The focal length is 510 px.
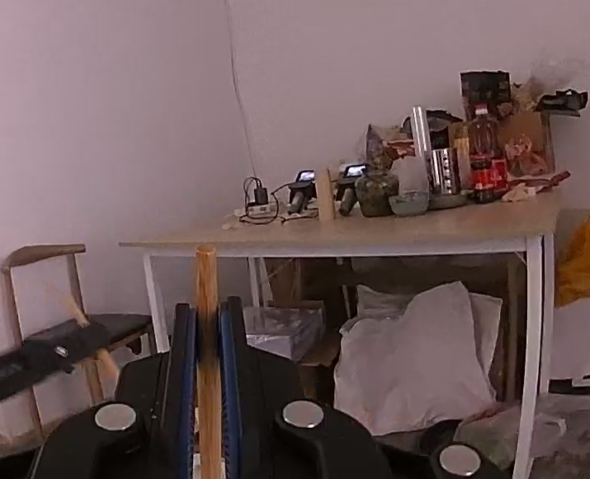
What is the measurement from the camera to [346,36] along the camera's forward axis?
2361 millimetres

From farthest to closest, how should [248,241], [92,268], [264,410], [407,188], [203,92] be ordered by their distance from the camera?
[203,92]
[92,268]
[407,188]
[248,241]
[264,410]

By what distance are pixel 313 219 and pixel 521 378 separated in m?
0.94

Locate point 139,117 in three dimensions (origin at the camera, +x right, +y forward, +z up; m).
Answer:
(-0.703, 2.190, 0.556)

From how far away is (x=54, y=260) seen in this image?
178.2cm

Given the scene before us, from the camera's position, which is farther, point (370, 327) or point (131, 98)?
point (131, 98)

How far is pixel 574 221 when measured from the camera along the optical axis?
1909mm

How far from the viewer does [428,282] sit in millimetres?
1846

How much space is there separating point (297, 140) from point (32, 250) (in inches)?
57.03

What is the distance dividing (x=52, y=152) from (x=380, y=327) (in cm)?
138.7

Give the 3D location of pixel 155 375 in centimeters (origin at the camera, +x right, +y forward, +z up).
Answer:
(-2.4, 8.6, -2.5)

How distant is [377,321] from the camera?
61.50 inches

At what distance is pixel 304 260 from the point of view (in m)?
2.10

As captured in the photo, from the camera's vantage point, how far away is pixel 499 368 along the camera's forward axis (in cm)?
157.5

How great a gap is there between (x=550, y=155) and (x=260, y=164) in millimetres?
1530

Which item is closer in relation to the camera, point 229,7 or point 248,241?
point 248,241

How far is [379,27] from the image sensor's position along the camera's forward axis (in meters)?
2.26

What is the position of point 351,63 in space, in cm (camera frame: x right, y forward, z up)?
(29.2, 236.7, 84.2)

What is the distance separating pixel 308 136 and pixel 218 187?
536mm

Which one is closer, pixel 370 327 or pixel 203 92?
pixel 370 327

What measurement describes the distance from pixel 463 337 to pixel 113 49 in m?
1.86

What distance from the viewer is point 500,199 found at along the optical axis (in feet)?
4.52

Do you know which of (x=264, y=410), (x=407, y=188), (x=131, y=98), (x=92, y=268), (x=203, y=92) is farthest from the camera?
(x=203, y=92)
